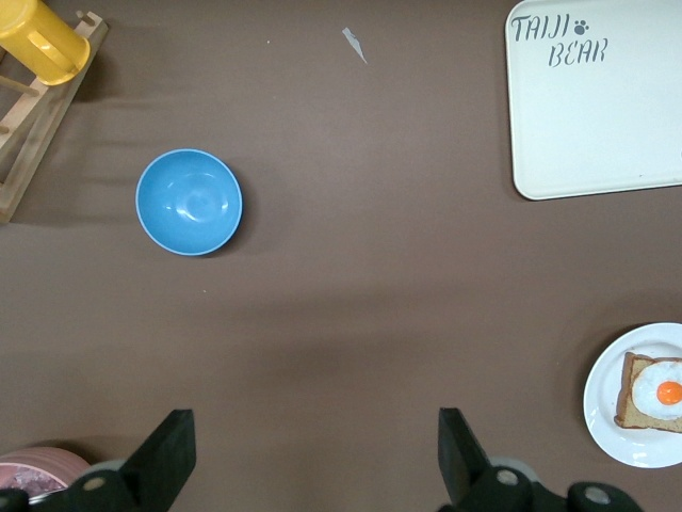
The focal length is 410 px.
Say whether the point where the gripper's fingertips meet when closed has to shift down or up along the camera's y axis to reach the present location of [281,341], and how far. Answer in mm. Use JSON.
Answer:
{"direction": "down", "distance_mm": 54}

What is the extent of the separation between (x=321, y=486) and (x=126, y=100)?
0.619 metres

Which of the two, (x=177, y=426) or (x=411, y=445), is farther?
(x=411, y=445)

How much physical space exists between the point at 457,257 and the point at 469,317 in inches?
3.51

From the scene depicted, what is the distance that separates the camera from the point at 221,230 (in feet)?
1.823

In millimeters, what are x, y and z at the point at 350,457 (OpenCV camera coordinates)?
(8, 294, 617)

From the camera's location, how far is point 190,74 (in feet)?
1.805

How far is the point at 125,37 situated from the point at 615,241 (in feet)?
2.406

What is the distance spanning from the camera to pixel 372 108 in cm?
56.1

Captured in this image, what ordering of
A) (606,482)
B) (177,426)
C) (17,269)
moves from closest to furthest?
(177,426) < (17,269) < (606,482)

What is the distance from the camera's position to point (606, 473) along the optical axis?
63.1 cm

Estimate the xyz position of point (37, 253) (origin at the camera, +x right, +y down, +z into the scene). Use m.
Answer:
(-0.430, -0.011, 0.573)

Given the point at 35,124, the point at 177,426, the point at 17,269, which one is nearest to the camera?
the point at 177,426

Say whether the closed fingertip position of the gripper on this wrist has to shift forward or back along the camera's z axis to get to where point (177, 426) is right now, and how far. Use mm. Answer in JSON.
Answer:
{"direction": "back", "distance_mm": 29}

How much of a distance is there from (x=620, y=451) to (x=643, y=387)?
10.3 centimetres

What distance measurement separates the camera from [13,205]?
0.553 m

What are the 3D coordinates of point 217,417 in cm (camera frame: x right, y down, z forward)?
(-18.7, 23.1, 60.7)

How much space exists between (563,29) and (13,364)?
0.902m

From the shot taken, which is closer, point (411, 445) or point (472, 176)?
point (472, 176)

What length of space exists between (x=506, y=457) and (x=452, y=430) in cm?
59.0

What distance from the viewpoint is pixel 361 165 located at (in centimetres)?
57.0

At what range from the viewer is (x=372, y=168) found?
57.0cm

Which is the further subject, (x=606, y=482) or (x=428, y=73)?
(x=606, y=482)

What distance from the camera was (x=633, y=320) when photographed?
604 mm

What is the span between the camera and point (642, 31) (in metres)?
0.555

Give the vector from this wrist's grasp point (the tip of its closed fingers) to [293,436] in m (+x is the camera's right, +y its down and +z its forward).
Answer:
(-0.066, 0.199, 0.448)

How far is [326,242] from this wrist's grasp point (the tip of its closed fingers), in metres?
0.426
